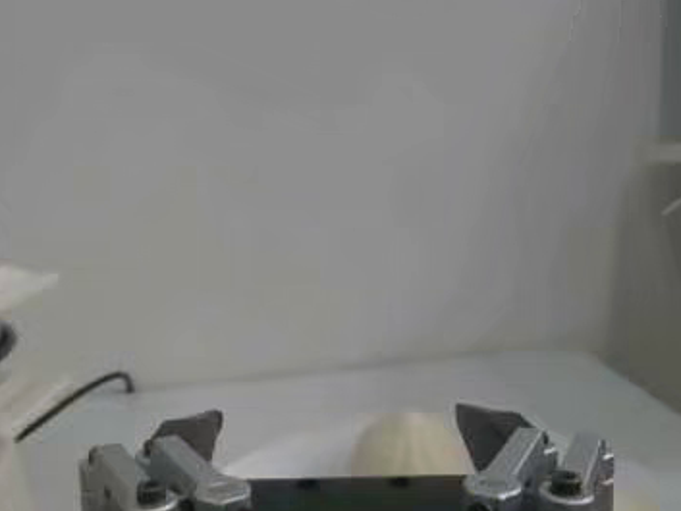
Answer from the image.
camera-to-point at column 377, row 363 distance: 29.1 inches
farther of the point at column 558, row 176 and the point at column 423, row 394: the point at column 558, row 176
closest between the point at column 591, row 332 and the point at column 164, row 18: the point at column 164, row 18
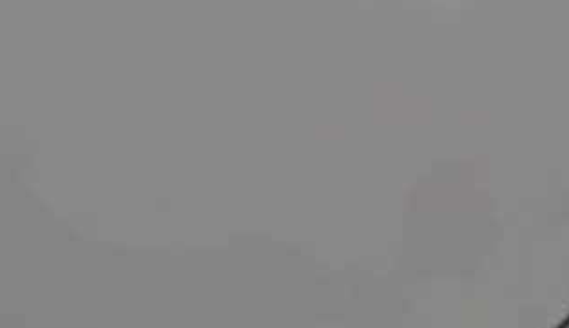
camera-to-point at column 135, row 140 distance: 23.1 inches
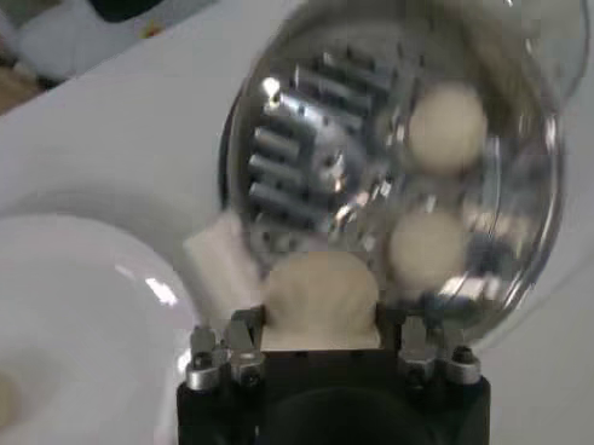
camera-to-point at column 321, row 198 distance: 14.3 inches
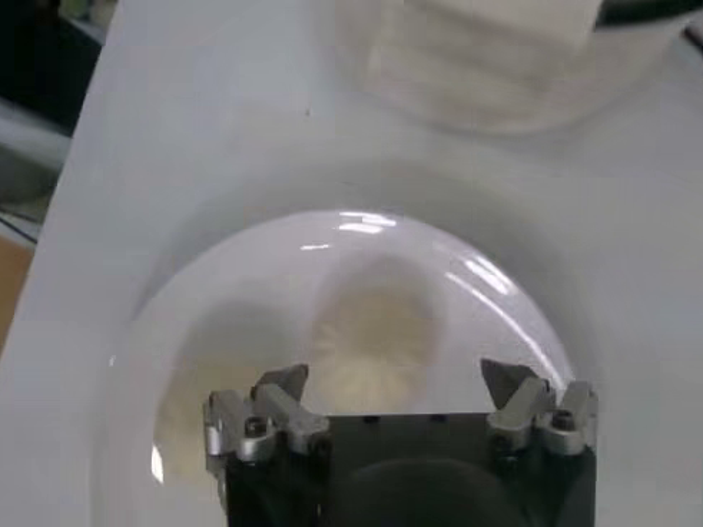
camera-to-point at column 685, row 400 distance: 12.6 inches
